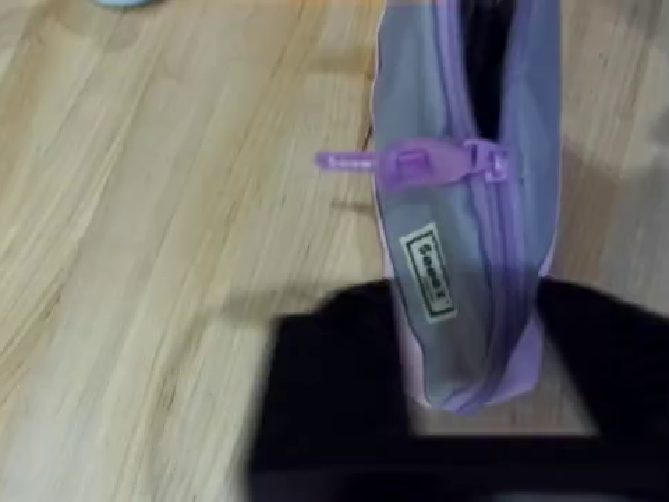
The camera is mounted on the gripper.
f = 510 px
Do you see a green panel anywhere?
No.
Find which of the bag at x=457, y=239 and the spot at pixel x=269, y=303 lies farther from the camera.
The spot at pixel x=269, y=303.
